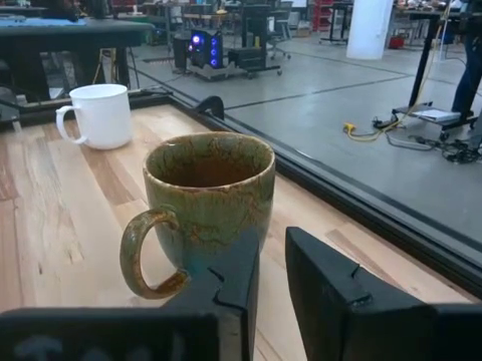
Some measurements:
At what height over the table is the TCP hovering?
5.9 inches
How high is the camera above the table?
8.6 inches
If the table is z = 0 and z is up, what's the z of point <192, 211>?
3.7 inches
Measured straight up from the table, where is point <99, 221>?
0.0 inches
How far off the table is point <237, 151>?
4.0 inches
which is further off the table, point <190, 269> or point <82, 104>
Point <82, 104>
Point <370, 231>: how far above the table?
0.0 inches
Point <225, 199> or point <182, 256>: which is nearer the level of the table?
Point <182, 256>
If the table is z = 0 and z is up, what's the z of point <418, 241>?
0.6 inches
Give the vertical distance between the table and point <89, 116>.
2.4 inches
